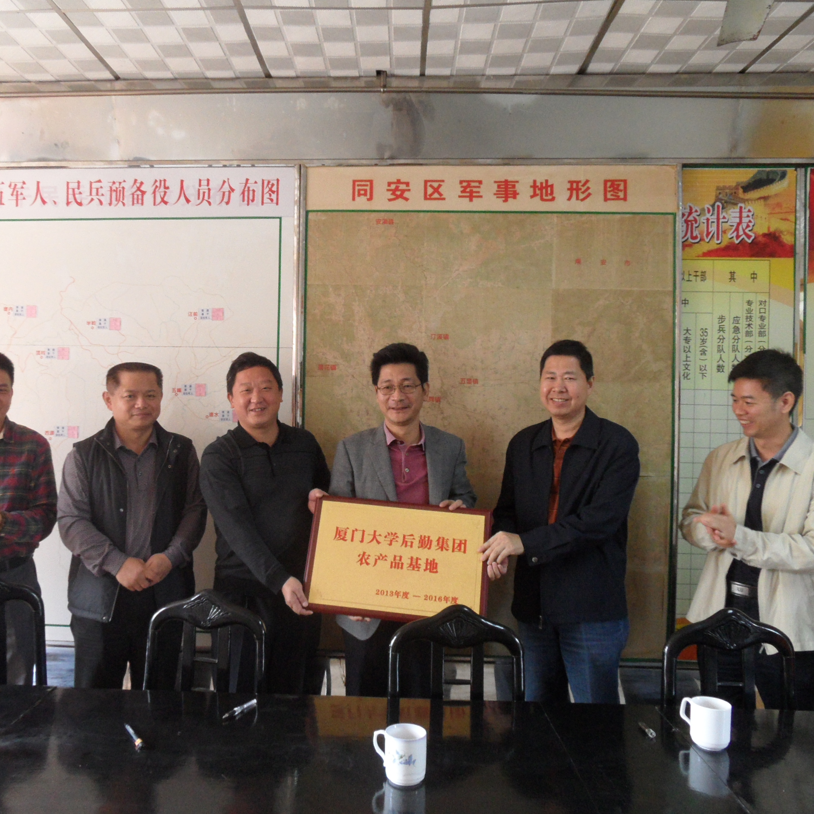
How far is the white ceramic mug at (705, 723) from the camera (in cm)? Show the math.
Edges: (705, 695), (705, 750)
Actual size ≈ 11.7 cm
Size in pixels = 750 − 695 = 55 px
Focal length ≈ 750 px
Depth = focal length × actual size ÷ size in pixels = 750 × 11.7 ÷ 55 = 159.5 cm
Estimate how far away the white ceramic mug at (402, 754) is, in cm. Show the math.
Edges: (402, 722), (402, 786)
Actual size ≈ 12.2 cm
Size in pixels = 786 − 722 = 64 px
Depth = focal length × actual size ÷ size in pixels = 750 × 12.2 ÷ 64 = 143.0 cm
